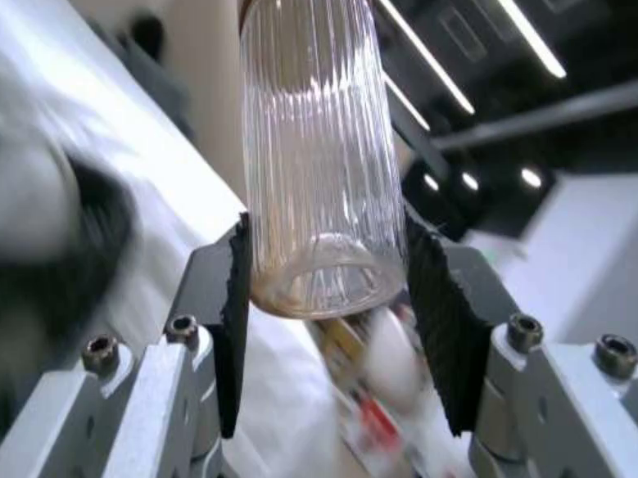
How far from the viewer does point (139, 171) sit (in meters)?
0.646

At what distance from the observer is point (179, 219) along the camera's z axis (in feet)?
2.140

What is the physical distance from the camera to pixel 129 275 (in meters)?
0.602

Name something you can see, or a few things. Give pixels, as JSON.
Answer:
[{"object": "clear bottle", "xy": [318, 143]}]

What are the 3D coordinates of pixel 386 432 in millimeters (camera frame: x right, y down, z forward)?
(456, 979, 2695)

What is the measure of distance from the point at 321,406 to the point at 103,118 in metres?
0.528

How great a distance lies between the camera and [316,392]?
26.86 inches

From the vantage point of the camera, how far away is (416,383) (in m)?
3.017

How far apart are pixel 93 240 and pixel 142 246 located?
0.069 meters

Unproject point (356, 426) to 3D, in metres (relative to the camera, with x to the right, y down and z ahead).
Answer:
(0.257, 0.970, 2.741)

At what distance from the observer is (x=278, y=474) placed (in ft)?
1.996

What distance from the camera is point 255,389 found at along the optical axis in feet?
2.103

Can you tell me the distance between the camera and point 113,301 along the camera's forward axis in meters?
0.596
